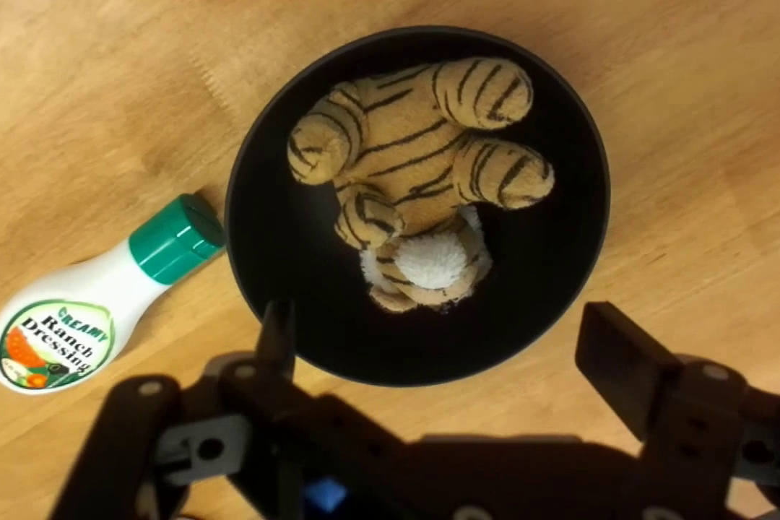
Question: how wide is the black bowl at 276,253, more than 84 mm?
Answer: yes

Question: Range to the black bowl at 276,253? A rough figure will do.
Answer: roughly 28 cm

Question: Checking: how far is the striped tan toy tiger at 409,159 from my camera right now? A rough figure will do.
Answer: roughly 23 cm

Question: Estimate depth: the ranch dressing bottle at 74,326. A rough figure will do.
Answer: roughly 28 cm

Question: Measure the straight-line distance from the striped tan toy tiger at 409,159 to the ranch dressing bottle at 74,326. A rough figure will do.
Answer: roughly 19 cm

